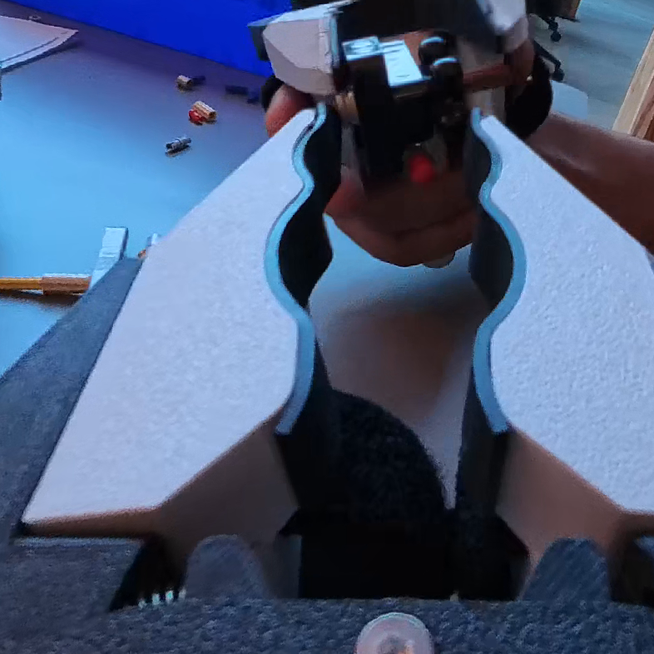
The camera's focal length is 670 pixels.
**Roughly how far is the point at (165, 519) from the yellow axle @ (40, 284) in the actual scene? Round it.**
0.22 metres

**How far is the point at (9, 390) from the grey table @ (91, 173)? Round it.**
0.28 metres

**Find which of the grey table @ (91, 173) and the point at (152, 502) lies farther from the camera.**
the grey table @ (91, 173)

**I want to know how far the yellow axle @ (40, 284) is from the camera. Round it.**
0.26 metres

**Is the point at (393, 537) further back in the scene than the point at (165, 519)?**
yes

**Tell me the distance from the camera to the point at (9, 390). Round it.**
0.08 metres

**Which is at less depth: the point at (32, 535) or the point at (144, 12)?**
the point at (32, 535)

